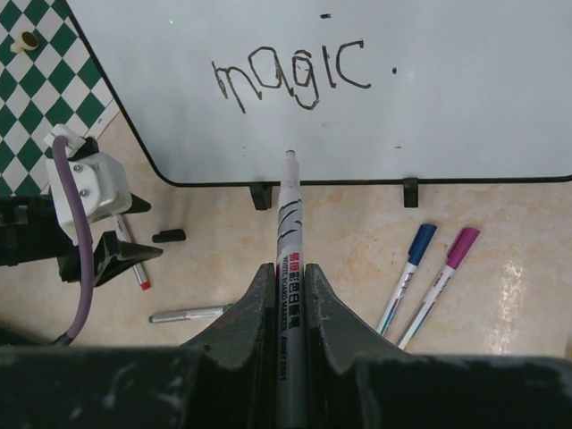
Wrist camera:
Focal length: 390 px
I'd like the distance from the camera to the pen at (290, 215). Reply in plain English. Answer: Its depth is about 15 centimeters.
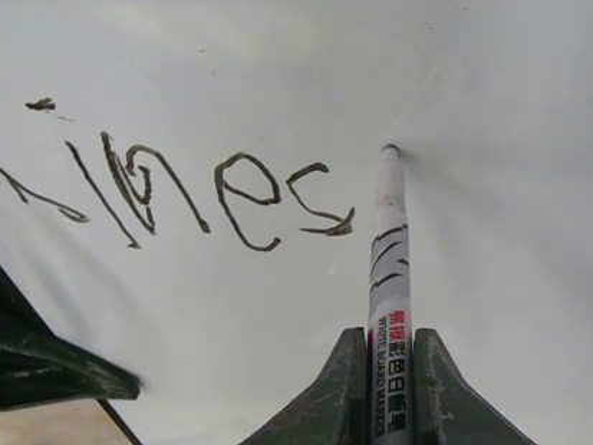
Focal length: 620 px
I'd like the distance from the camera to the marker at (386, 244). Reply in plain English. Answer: Its depth is about 15 centimeters.
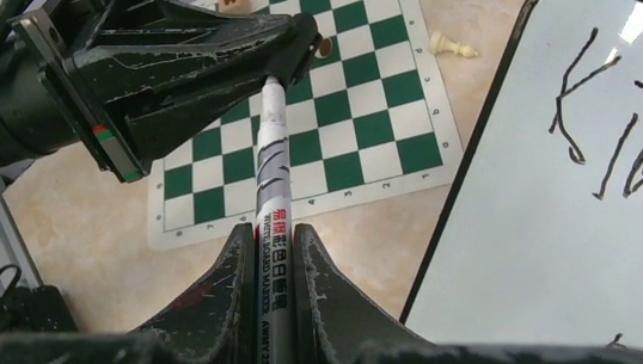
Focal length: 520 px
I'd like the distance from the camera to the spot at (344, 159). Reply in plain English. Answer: Its depth is about 51 centimeters.
